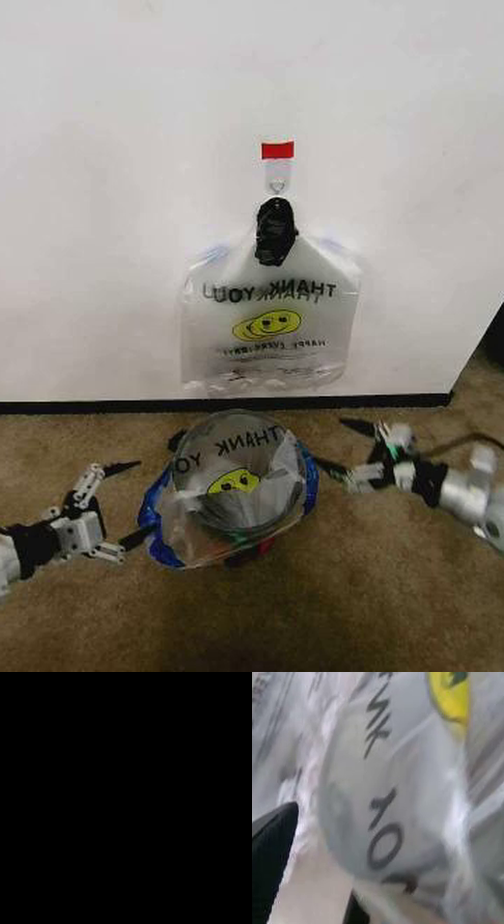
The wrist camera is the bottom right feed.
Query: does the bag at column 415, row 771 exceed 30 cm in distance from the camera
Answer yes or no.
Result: No
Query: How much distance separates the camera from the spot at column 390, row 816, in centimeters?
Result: 22.3 cm
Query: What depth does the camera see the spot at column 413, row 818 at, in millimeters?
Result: 208 mm
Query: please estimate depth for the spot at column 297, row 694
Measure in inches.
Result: 18.0 in
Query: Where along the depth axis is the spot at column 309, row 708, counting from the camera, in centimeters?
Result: 46.2 cm
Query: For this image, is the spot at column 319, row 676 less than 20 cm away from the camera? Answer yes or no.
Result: No
